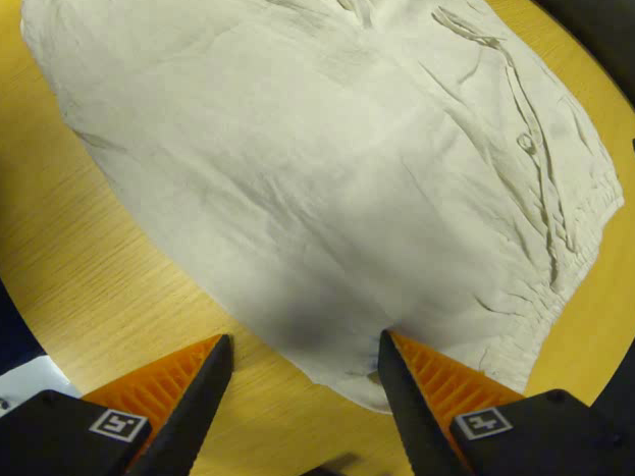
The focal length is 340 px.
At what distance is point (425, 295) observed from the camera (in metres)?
0.161

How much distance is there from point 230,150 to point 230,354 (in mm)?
115

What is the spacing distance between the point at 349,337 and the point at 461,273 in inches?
2.79

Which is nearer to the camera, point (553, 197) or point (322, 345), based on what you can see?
point (322, 345)

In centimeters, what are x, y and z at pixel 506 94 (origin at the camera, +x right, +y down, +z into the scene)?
(15.5, -12.6, 20.8)

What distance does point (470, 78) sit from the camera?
0.202m

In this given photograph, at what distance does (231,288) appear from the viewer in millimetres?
150

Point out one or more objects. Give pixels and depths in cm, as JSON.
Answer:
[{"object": "gathered waist", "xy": [569, 238], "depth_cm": 18.9}, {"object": "trousers", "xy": [304, 136], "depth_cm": 16.3}]

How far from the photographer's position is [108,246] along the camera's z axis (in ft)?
0.467

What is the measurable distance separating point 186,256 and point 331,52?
0.164 m

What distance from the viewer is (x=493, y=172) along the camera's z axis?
0.610ft

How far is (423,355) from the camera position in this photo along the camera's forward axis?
130 millimetres

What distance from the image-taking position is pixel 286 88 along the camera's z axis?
0.546ft

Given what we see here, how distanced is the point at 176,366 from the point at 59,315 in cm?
8.4

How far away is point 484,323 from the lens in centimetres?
16.5

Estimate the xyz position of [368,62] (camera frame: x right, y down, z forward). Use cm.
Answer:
(3.5, -12.8, 18.2)

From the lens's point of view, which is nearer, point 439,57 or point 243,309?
point 243,309
